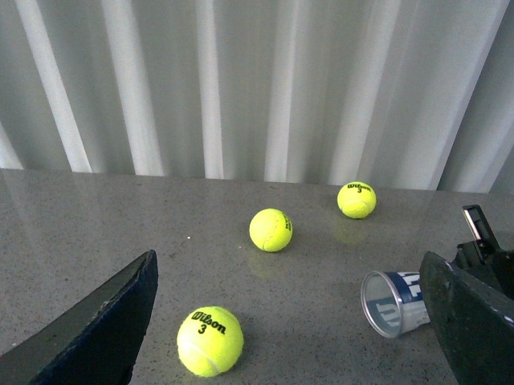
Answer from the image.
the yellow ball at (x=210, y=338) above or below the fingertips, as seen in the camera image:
Below.
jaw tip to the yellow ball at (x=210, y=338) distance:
9.7 inches.
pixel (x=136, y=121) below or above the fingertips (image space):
Above.
